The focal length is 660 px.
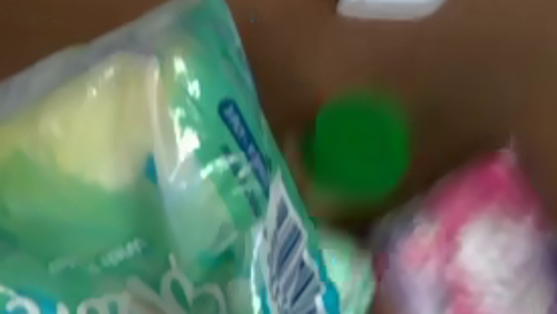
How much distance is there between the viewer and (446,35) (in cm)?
55.1

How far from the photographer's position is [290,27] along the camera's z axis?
51.4 cm

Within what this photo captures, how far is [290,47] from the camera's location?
20.08 inches

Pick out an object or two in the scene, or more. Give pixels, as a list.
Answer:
- green snack packet (142, 219)

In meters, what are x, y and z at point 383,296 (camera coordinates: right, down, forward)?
(0.077, 0.102, 0.491)

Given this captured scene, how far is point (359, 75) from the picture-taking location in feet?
1.71

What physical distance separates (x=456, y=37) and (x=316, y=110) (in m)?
0.14

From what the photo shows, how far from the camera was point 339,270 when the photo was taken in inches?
17.38

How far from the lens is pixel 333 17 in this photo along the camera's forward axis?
525 mm

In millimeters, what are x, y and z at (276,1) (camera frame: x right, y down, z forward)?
(-2, -123, 515)

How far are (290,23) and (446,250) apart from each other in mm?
208

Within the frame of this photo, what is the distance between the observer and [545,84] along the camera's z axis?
567 millimetres

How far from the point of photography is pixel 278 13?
51.3cm

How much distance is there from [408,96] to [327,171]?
154 mm
